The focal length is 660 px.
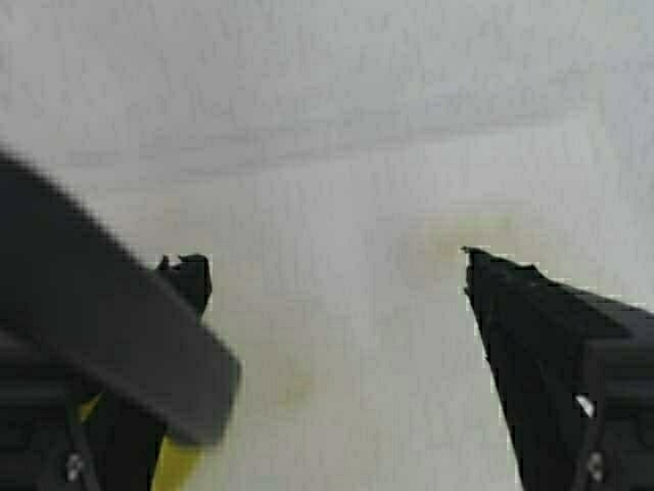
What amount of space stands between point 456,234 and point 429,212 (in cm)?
1.3

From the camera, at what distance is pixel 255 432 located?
0.652 feet

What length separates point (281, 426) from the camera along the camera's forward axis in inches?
7.85

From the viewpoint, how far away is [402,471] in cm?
19.3

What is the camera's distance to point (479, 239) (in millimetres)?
225

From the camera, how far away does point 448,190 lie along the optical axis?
23.4 cm

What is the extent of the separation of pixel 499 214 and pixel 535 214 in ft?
0.042

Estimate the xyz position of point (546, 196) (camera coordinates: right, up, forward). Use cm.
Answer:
(6.7, 1.2, 23.3)

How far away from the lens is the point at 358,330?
8.36 inches

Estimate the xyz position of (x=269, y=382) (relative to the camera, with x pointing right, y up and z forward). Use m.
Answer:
(-0.028, -0.047, 0.205)

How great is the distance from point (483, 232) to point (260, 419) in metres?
0.096

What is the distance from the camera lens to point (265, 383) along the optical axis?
205mm

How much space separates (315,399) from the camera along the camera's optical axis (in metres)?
0.203

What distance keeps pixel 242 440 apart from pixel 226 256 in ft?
0.202

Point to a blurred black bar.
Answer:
[112,338]
